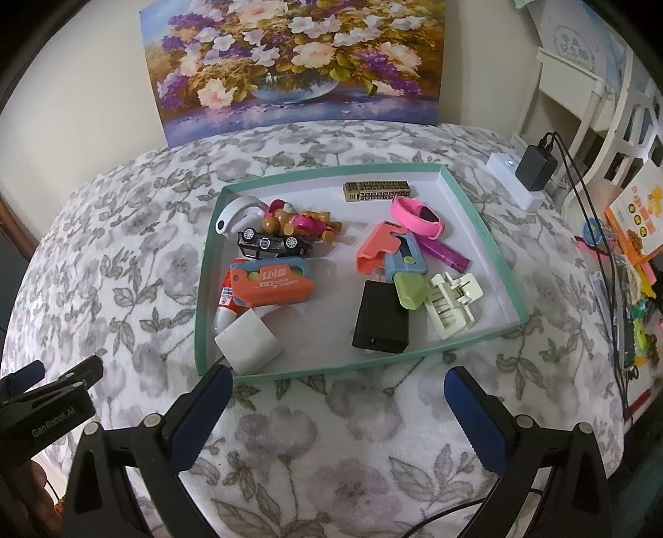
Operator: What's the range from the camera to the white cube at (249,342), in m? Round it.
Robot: Maybe 0.19 metres.
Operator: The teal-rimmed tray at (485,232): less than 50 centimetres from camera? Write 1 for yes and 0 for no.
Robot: 1
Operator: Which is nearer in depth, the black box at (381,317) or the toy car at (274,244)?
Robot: The black box is closer to the camera.
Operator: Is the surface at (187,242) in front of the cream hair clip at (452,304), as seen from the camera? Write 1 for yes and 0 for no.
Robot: 0
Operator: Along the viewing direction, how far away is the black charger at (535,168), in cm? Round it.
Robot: 25 centimetres.
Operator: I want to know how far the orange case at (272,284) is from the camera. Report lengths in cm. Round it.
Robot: I'd estimate 20 centimetres.
